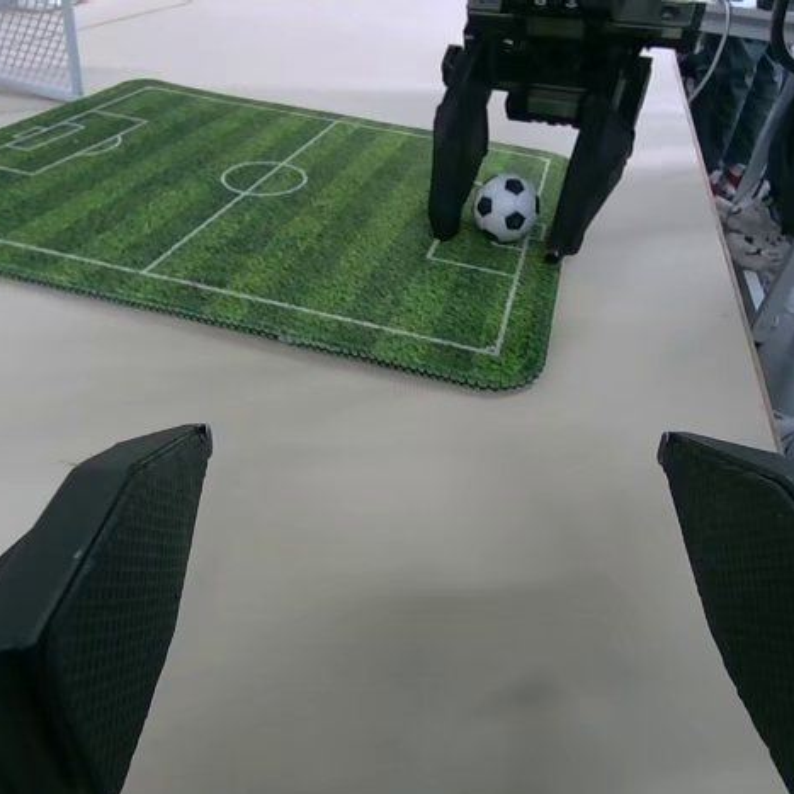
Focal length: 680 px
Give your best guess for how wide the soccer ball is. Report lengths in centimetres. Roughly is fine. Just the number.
2

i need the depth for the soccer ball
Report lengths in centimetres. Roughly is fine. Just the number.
23

